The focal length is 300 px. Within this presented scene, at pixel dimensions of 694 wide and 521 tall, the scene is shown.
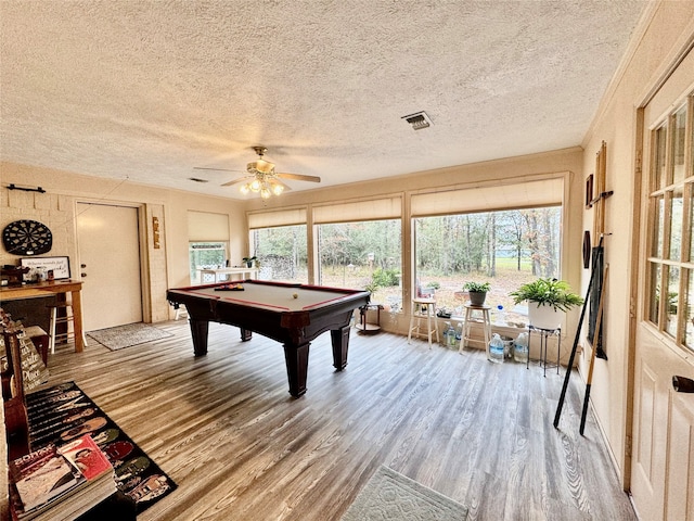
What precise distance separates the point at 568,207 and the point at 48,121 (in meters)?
5.19

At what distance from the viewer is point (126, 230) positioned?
5145 mm

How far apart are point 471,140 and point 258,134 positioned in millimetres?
2161

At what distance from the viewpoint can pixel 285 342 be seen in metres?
2.68

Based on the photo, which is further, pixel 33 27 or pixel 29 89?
pixel 29 89

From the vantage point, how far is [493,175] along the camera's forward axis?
382 cm

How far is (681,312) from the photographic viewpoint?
3.92 ft

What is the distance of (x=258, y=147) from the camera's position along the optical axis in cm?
315

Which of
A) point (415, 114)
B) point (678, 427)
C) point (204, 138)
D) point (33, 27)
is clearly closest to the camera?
point (678, 427)

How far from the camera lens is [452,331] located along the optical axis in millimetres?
4098

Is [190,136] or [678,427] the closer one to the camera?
[678,427]

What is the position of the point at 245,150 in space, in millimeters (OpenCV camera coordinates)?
(-1117, -1213, 3264)

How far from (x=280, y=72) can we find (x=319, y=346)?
3221 millimetres

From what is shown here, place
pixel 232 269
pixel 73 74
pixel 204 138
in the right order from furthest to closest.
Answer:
pixel 232 269 > pixel 204 138 > pixel 73 74

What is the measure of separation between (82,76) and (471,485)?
11.3ft

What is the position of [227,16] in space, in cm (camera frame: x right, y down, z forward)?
(-57, -117, 142)

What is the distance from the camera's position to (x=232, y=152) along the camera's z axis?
11.0ft

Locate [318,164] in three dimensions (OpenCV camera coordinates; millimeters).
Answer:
(-379, -1265, 3904)

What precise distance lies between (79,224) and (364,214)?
4452mm

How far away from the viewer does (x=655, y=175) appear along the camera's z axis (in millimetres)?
1478

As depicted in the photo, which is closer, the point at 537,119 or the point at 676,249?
the point at 676,249

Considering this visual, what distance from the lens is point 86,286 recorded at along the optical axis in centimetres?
468

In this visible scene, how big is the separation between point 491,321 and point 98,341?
5561 mm
